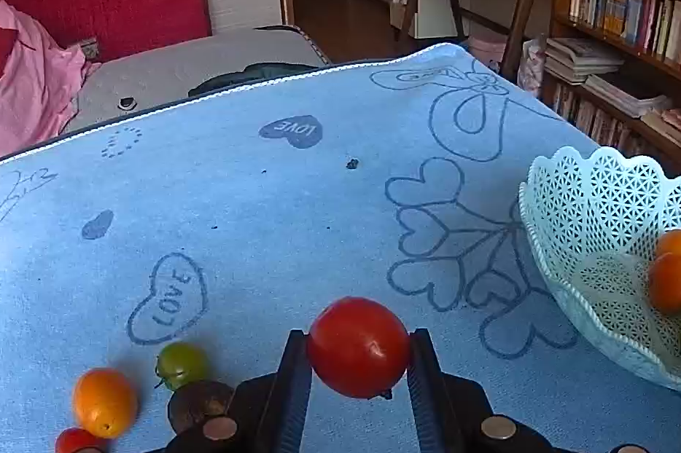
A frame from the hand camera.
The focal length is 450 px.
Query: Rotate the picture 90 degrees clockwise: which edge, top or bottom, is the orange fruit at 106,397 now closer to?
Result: top
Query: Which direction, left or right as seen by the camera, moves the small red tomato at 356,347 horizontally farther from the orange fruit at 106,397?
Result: right
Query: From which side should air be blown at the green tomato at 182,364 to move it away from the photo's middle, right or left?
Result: right
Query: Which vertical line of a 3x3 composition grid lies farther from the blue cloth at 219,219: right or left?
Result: right
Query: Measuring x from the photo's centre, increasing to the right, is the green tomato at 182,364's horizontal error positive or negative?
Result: negative
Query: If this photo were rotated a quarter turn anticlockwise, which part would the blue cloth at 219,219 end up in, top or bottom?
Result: bottom
